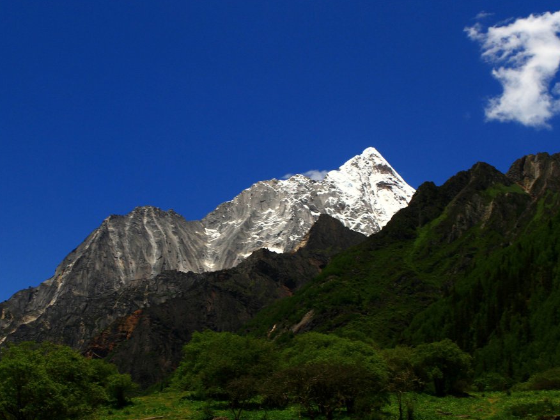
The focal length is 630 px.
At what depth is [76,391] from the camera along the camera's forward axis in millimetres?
49898

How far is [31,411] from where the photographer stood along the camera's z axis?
44944mm

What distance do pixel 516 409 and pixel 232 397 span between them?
1183 inches

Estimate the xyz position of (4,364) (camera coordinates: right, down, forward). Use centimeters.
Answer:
(-1985, 1113, 4500)

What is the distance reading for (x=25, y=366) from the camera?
44519 mm

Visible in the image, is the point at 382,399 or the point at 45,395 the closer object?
the point at 45,395

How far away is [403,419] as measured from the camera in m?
66.1

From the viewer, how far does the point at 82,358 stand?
59.6m

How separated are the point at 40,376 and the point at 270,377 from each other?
3532cm

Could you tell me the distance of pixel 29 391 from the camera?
44.5m

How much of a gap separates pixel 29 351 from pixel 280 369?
37515mm

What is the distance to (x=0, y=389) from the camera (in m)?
43.8

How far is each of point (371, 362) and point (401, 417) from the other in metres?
12.5

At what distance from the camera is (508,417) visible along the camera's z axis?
2428 inches

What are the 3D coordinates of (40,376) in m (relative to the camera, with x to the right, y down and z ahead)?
(-17.22, 11.95, 45.06)

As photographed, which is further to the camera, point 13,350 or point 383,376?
point 383,376

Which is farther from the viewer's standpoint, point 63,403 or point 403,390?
point 403,390

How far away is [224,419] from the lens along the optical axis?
225 feet

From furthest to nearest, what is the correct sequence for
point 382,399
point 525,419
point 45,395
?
point 382,399, point 525,419, point 45,395

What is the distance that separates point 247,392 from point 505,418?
26694 mm

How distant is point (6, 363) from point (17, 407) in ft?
10.6

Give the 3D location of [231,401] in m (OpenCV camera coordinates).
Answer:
(-5.85, 22.75, 75.32)

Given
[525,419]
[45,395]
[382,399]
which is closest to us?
[45,395]
